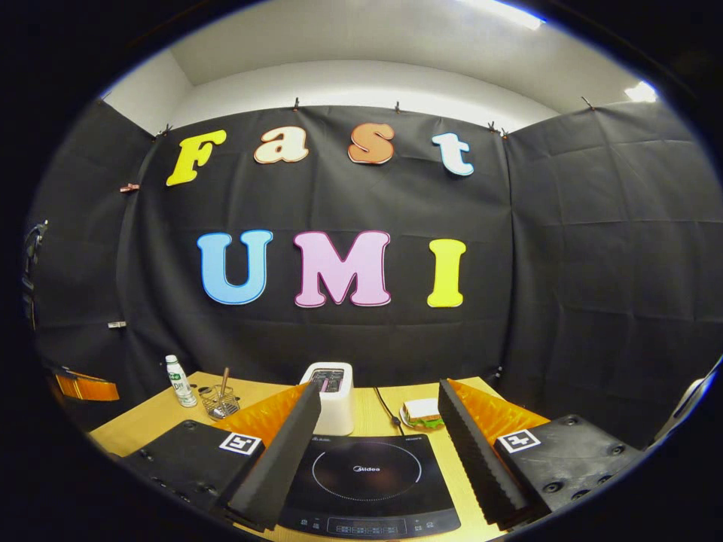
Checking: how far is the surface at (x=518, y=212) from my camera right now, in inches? 37.7 inches
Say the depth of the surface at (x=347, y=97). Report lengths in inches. 41.0 inches
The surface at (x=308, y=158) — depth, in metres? 0.927 metres
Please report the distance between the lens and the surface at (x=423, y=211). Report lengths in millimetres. 956 millimetres
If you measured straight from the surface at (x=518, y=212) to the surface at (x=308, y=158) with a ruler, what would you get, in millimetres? 1003 millimetres
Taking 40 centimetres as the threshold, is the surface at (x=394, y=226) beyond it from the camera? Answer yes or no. yes
